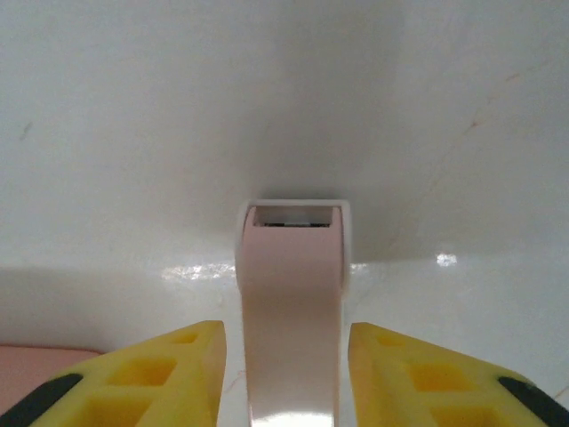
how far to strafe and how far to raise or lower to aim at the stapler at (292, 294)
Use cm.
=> Move 0.1 centimeters right and 2.1 centimeters up to align with the stapler at (292, 294).
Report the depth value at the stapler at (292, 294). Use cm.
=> I'd estimate 7.9 centimeters.
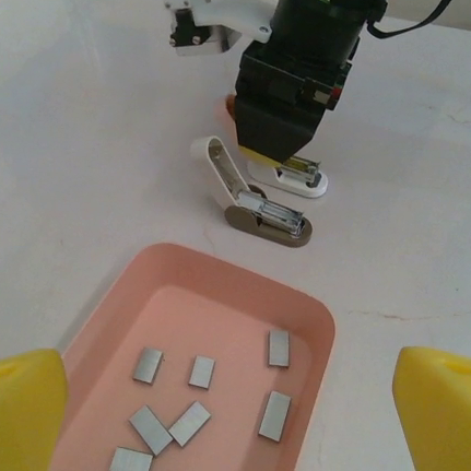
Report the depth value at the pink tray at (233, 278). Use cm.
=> I'd estimate 27.2 centimeters.
